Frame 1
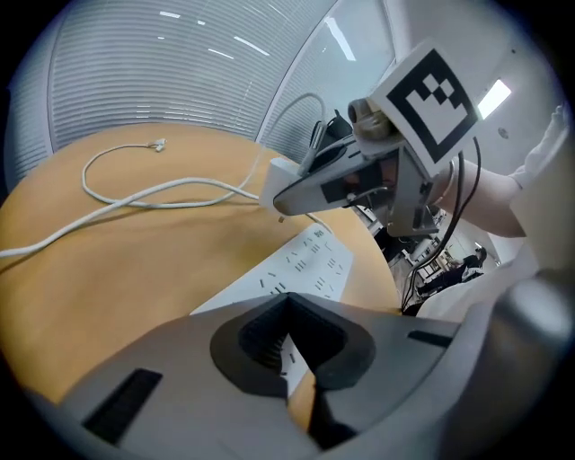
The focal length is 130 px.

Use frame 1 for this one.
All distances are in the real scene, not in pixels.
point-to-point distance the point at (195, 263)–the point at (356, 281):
23 centimetres
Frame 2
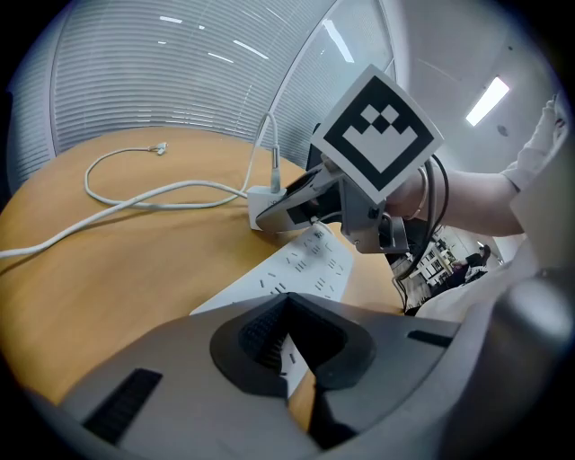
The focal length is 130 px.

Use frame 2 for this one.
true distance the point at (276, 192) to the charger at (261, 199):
2 centimetres
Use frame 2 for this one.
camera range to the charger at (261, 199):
16 centimetres
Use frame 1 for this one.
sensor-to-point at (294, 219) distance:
25 centimetres
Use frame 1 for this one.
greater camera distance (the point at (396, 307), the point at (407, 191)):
The point at (396, 307)
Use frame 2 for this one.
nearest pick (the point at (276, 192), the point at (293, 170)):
The point at (276, 192)
